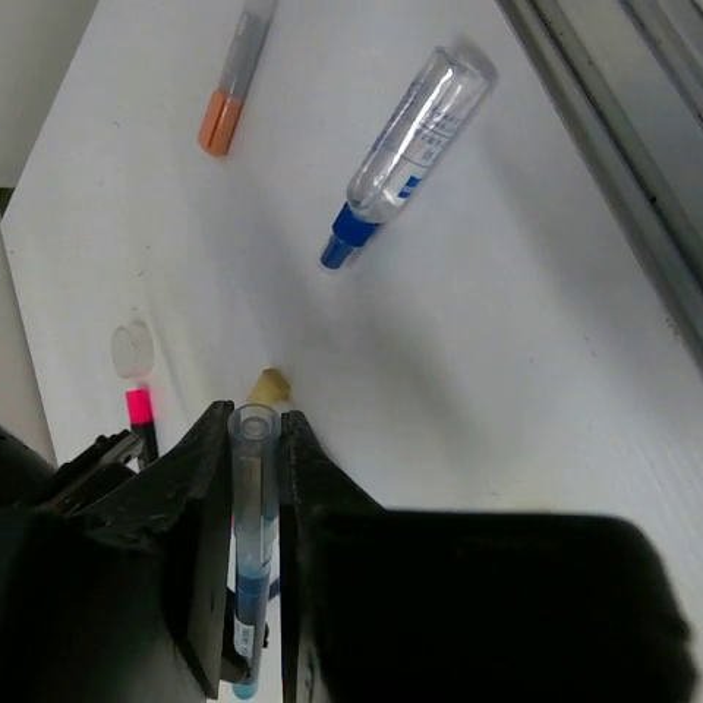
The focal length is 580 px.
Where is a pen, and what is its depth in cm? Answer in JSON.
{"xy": [227, 101], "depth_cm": 41.0}
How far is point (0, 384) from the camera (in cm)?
75.8
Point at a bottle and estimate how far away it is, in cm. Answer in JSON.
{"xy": [438, 101], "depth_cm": 27.6}
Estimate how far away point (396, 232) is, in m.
0.330
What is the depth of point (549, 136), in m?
0.263
